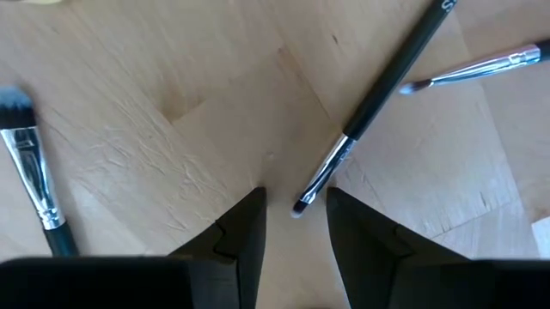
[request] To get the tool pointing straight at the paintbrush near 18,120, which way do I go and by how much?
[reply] 9.4 centimetres left / 3.4 centimetres up.
